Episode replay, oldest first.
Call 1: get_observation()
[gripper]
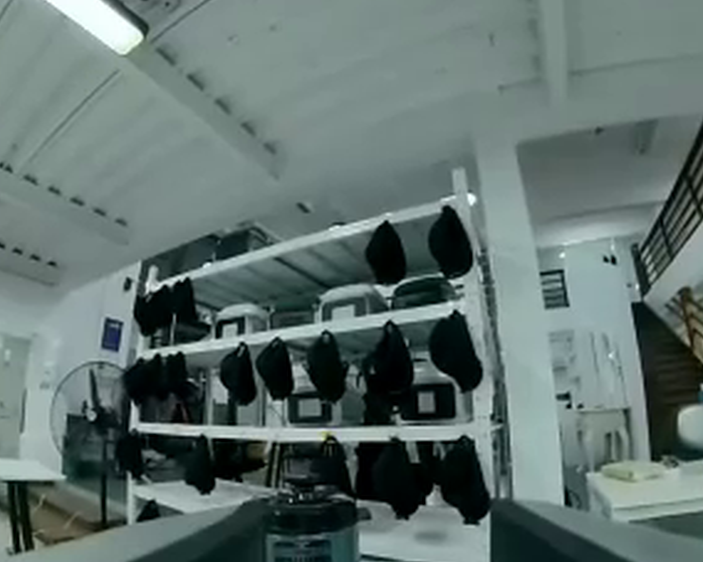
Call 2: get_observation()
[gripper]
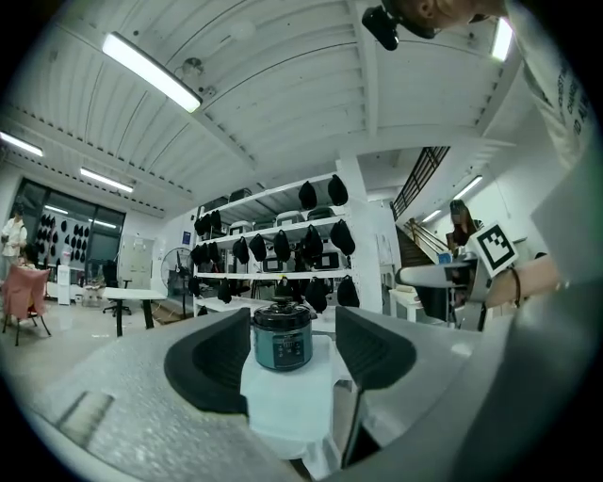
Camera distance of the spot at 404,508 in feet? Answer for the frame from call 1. 3.6 feet
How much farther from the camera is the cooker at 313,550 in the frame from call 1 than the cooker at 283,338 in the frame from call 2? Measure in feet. 0.5 feet
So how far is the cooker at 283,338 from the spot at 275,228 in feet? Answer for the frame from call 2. 3.2 feet
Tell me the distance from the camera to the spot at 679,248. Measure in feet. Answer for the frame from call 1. 13.4 feet
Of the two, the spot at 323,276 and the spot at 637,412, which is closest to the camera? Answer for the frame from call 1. the spot at 323,276
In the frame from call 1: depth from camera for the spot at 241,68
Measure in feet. 6.6 feet
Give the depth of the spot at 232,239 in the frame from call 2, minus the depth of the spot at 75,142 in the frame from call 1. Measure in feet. -3.1 feet
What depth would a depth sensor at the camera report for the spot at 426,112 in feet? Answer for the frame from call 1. 7.6 feet
